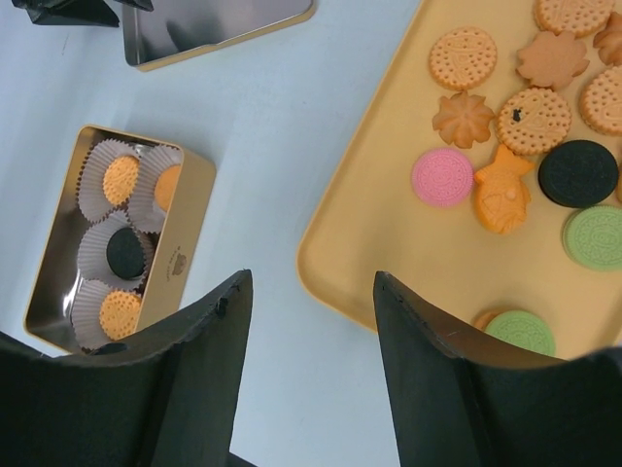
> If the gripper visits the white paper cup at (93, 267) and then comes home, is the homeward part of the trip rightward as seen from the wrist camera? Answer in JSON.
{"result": "yes"}
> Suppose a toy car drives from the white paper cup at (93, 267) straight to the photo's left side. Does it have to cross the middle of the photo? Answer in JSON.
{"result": "no"}
